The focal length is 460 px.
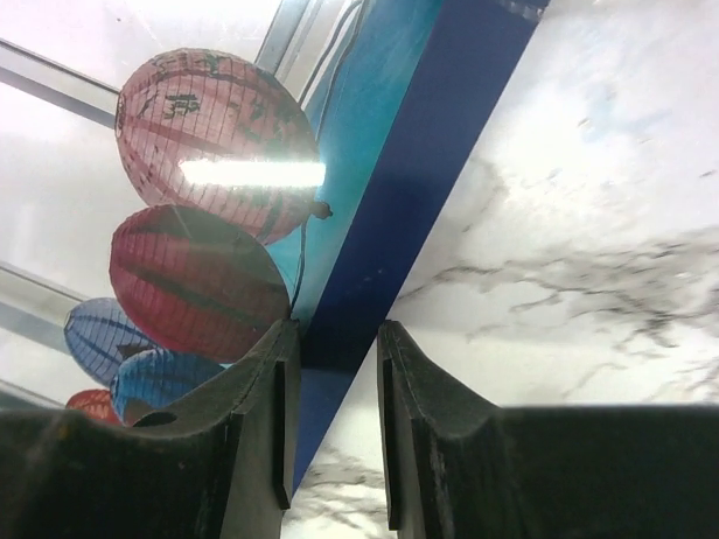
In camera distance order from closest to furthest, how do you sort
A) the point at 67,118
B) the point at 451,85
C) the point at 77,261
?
1. the point at 451,85
2. the point at 67,118
3. the point at 77,261

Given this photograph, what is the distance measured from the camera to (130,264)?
0.498 ft

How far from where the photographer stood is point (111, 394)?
0.598ft

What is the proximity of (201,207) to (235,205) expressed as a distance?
0.011m

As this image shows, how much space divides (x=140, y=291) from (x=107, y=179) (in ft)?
0.125

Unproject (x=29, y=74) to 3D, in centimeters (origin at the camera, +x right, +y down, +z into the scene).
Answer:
(-9.5, -5.7, 13.1)

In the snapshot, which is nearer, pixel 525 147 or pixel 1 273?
pixel 525 147

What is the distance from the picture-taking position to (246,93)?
0.123 m

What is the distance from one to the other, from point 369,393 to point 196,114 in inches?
3.54

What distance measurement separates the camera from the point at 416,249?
0.128m

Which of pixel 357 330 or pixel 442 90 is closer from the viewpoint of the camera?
pixel 442 90

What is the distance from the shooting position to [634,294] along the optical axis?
14.2cm

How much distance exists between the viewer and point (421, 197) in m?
0.121

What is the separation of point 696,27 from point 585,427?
0.389 feet

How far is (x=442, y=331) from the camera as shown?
16.0 cm

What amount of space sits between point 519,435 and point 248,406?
0.189 feet

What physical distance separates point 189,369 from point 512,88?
0.137 meters

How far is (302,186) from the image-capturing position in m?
0.130

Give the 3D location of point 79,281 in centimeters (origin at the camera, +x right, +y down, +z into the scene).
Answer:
(-10.0, 0.4, 16.2)

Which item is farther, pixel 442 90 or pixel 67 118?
pixel 67 118

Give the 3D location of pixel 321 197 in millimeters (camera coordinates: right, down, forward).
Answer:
(-11, -20, 130)

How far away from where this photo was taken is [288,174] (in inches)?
5.10

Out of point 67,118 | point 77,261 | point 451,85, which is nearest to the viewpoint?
point 451,85
